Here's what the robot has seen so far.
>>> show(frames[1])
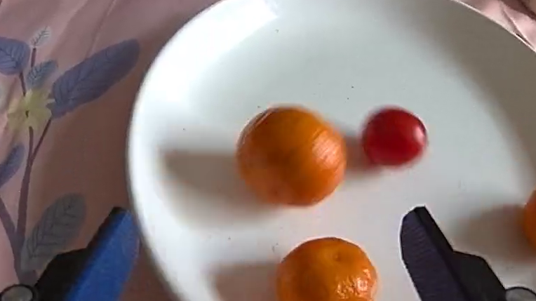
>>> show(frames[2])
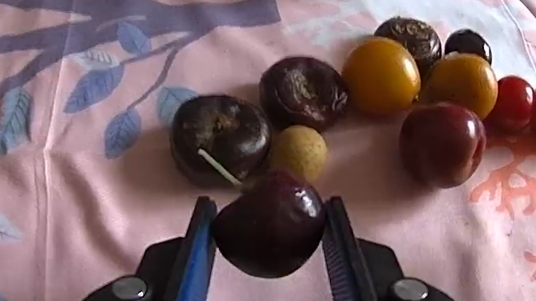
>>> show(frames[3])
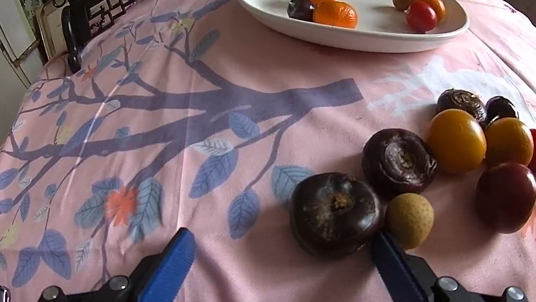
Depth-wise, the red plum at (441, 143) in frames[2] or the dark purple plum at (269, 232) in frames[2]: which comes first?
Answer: It's the dark purple plum.
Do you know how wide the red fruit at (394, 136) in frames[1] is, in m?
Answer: 0.033 m wide.
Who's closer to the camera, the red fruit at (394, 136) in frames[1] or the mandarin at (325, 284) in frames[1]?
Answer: the mandarin
